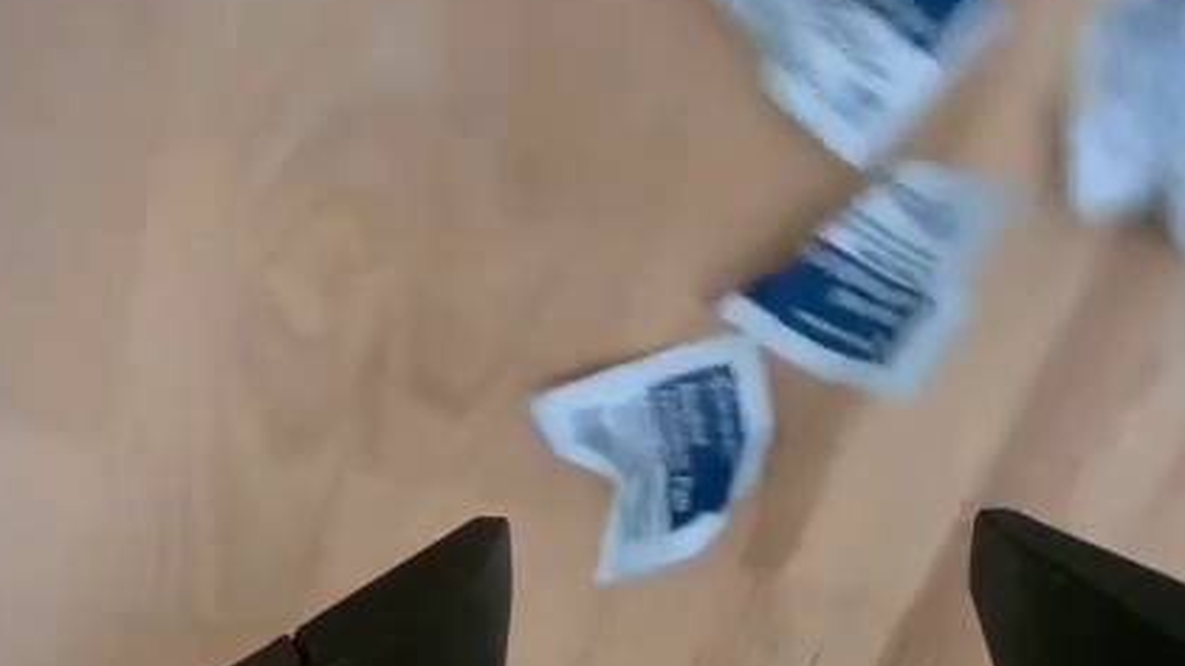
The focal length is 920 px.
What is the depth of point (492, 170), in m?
0.17
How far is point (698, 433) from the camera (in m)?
0.20
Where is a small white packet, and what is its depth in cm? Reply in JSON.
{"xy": [658, 421], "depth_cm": 19.5}
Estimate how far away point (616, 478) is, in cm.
19.9
